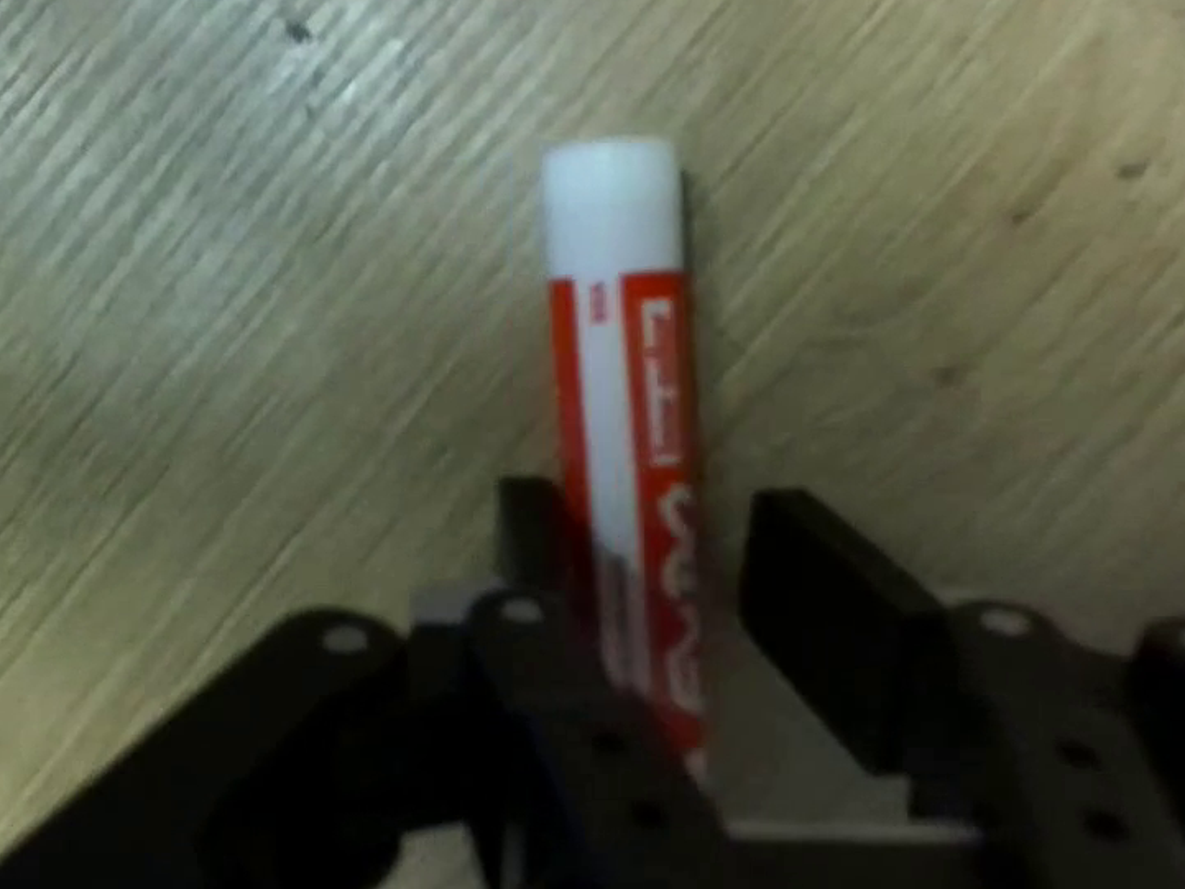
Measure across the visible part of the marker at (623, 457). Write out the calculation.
True span ≈ 1.7 cm
Edge pixels: (562, 461), (693, 453)
Apparent span = √((693 - 562)² + (461 - 453)²) = 131 px
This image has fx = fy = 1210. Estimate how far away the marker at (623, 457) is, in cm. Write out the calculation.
Distance from the camera = focal length × true span / apparent span = 1210 × 1.7 / 131 = 15.7 cm
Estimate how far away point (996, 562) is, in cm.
16.7
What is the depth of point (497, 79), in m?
0.17
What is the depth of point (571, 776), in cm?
9.5
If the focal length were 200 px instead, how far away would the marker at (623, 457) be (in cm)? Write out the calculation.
Distance from the camera = focal length × true span / apparent span = 200 × 1.7 / 131 = 2.6 cm
